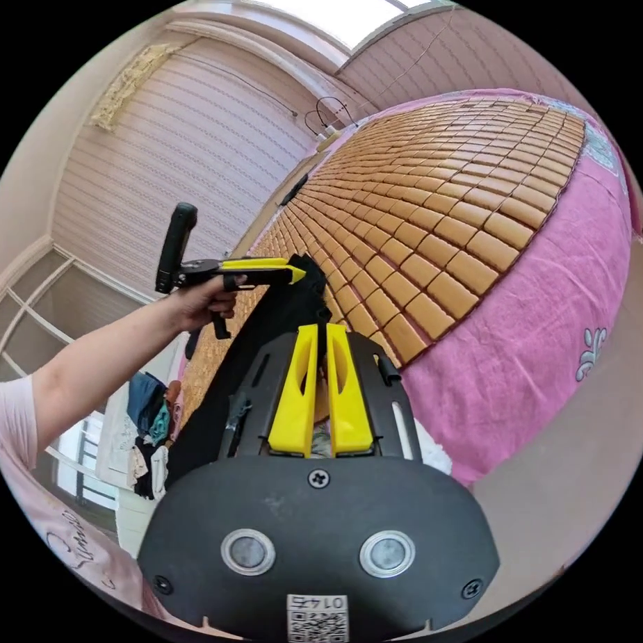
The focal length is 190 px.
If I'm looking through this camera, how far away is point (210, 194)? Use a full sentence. Point (210, 194) appears at a camera distance of 144.0 centimetres.
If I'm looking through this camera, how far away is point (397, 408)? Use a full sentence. Point (397, 408) appears at a camera distance of 6.8 centimetres.
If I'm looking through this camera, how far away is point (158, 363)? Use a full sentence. Point (158, 363) appears at a camera distance of 139.1 centimetres.
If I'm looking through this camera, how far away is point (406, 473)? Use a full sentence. Point (406, 473) appears at a camera distance of 4.2 centimetres.
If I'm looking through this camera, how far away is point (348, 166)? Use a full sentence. Point (348, 166) appears at a camera distance of 43.2 centimetres.
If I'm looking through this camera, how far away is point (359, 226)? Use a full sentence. Point (359, 226) appears at a camera distance of 26.0 centimetres.
